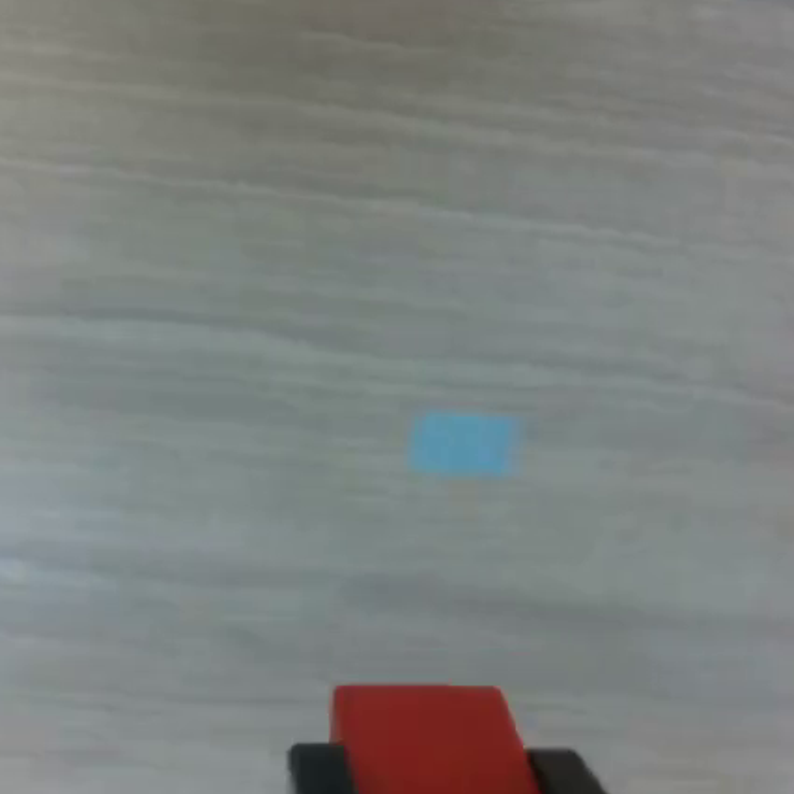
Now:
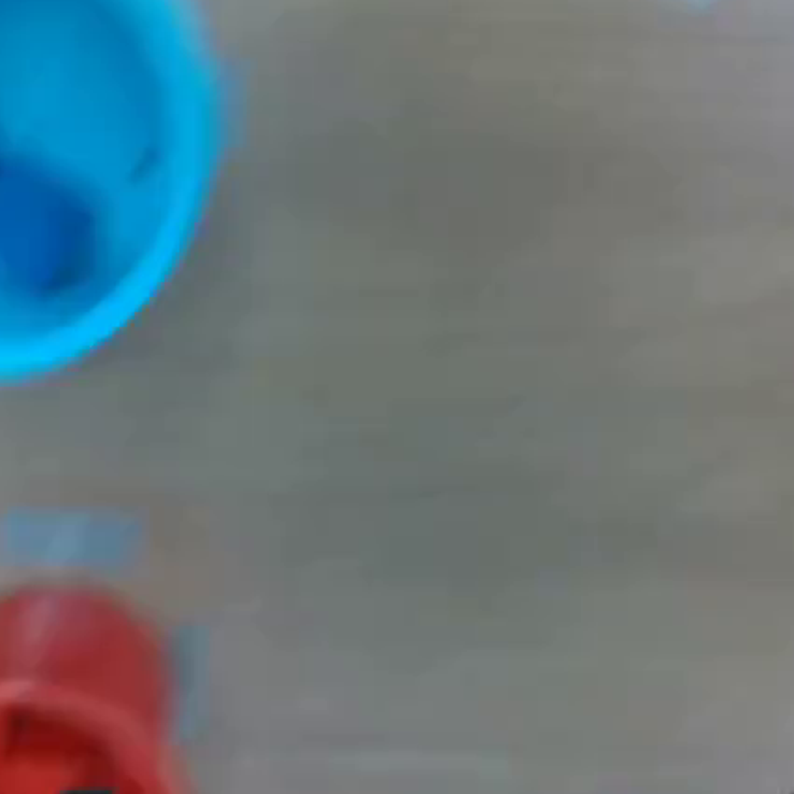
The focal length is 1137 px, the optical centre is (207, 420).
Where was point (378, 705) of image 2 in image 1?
[130, 270]
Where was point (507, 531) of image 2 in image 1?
[305, 21]
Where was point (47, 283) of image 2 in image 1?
out of view
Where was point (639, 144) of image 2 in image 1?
out of view
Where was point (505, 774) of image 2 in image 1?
[289, 376]
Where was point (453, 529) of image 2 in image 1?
[231, 12]
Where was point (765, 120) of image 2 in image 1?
out of view
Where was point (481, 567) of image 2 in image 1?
[268, 75]
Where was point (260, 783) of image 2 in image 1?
out of view
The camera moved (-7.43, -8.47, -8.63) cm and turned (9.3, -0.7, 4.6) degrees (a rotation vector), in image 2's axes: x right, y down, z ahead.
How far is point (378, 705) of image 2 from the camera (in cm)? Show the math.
Match in image 1: (130, 270)
Lens distortion: small
Without the rotation = (130, 270) rotated by (-9.3, 0.7, -4.6) degrees = (140, 461)
Parallax in y = 461 − 705 = -244 px
Pixels from centre = 461 − 420 = 41 px
Depth = (focal length × move down − pixels from centre × move ahead) ÷ parallax = (1137 × (-8.47) − 41 × (-8.63)) ÷ (-244) = (-9630.39 − (-353.83)) ÷ (-244) = -9276.56 ÷ (-244) = 38.0 cm
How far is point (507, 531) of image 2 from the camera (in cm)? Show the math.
Match in image 1: (305, 21)
Lens distortion: small
Without the rotation = (305, 21) rotated by (-9.3, 0.7, -4.6) degrees = (291, 212)
Parallax in y = 212 − 531 = -319 px
Pixels from centre = 212 − 420 = -208 px
Depth = (focal length × move down − pixels from centre × move ahead) ÷ parallax = (1137 × (-8.47) − (-208) × (-8.63)) ÷ (-319) = (-9630.39 − 1795.04) ÷ (-319) = -11425.43 ÷ (-319) = 35.8 cm
